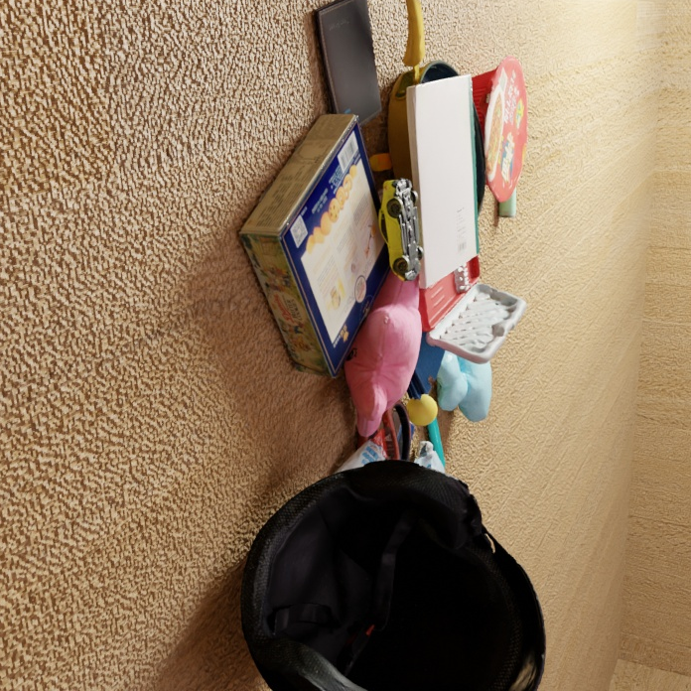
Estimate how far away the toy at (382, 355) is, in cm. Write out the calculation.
Endpoints: (416, 281), (357, 432)
Real size ≈ 17.2 cm
Size in the image = √((416 − 357)² + (432 − 281)²) = 162 px
Focal length ≈ 910 px
Distance from the camera = focal length × real size ÷ size in the image = 910 × 17.2 ÷ 162 = 96.6 cm
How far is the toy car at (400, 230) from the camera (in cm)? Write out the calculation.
Endpoints: (394, 179), (405, 280)
Real size ≈ 10.3 cm
Size in the image = √((405 − 394)² + (280 − 179)²) = 102 px
Distance from the camera = focal length × real size ÷ size in the image = 910 × 10.3 ÷ 102 = 91.9 cm
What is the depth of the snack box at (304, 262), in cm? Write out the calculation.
Endpoints: (293, 152), (339, 370)
Real size ≈ 21.2 cm
Size in the image = √((339 − 293)² + (370 − 152)²) = 223 px
Distance from the camera = focal length × real size ÷ size in the image = 910 × 21.2 ÷ 223 = 86.5 cm
